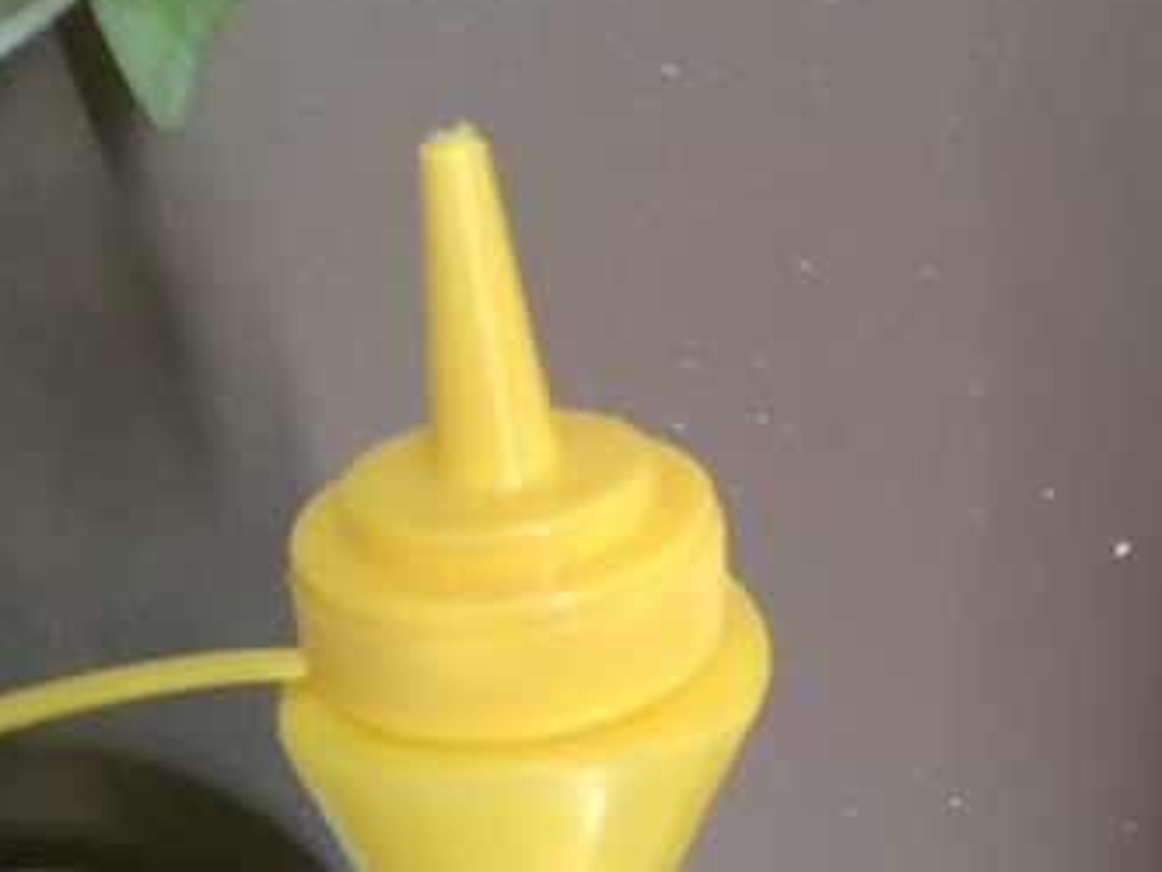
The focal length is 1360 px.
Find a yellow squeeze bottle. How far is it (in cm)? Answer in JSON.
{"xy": [516, 712], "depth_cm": 11.6}
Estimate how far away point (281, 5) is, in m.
0.228
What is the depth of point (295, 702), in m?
0.123
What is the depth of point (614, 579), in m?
0.117
